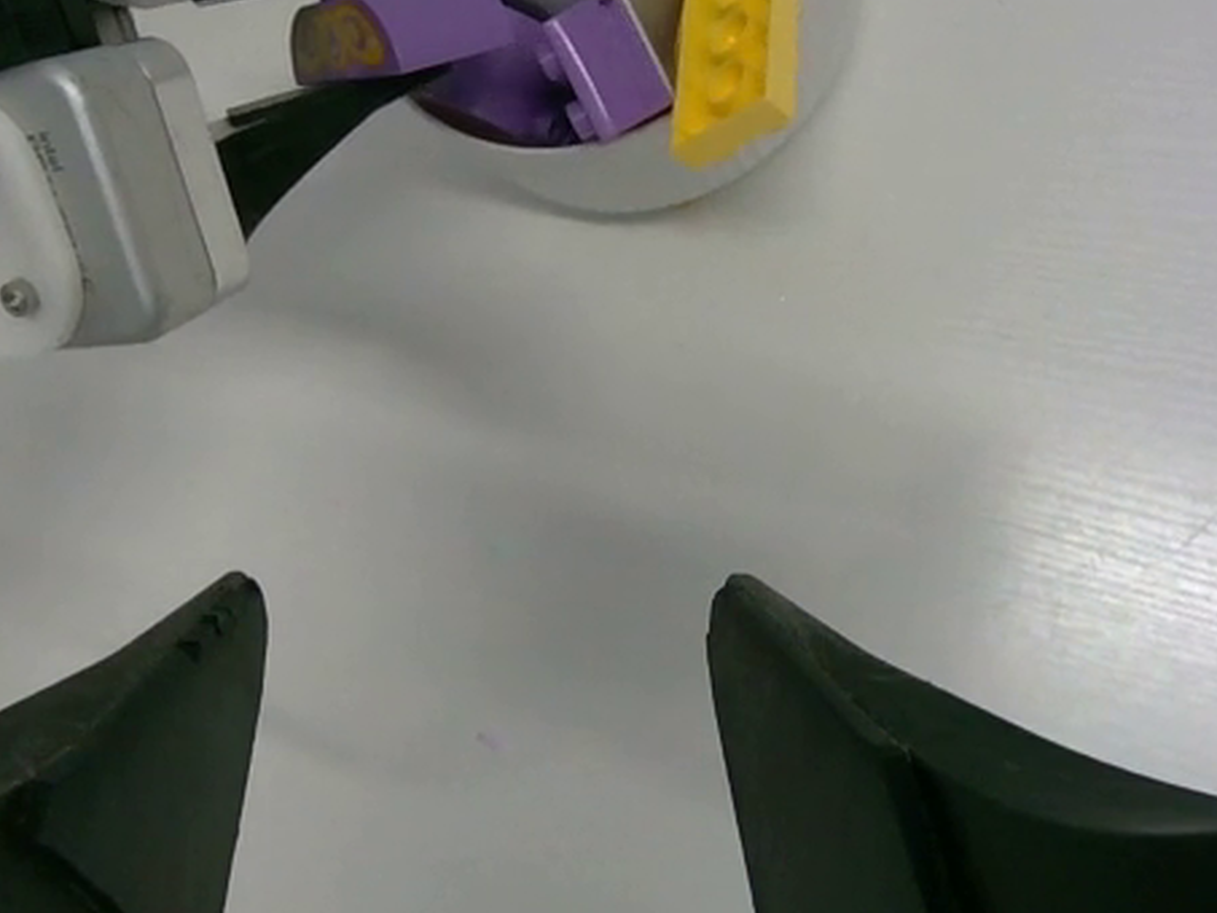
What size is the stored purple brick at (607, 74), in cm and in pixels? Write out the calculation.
Actual size: about 3.6 cm
Edge pixels: (573, 6), (633, 126)
Size in the image = sqrt((633 - 573)^2 + (126 - 6)^2) = 134 px
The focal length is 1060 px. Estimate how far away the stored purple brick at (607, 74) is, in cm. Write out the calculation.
Depth = focal length * actual size / size in the image = 1060 * 3.6 / 134 = 28.5 cm
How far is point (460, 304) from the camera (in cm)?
40.8
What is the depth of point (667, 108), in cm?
28.6
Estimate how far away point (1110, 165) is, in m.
0.323
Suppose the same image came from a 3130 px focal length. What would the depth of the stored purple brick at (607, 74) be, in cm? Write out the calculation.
Depth = focal length * actual size / size in the image = 3130 * 3.6 / 134 = 84.1 cm
